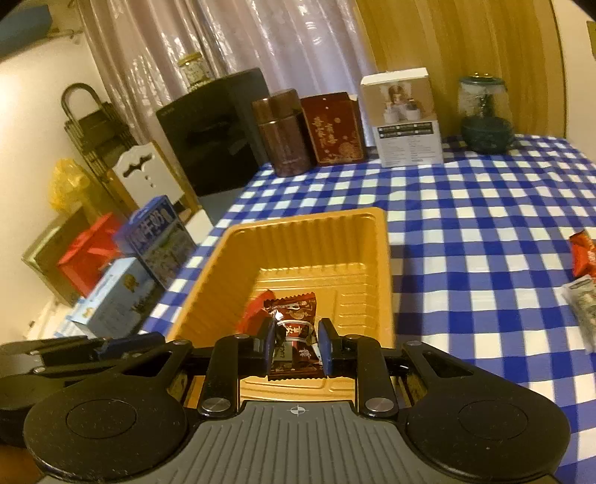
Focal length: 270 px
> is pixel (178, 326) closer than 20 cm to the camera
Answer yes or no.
No
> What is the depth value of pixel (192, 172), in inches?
37.0 in.
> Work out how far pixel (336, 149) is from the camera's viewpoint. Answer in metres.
Maybe 0.577 m.
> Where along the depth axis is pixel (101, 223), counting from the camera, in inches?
The camera is 38.5 in from pixel (101, 223).
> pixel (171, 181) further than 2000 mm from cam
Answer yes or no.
No
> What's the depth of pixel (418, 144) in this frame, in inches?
Close to 18.7 in.
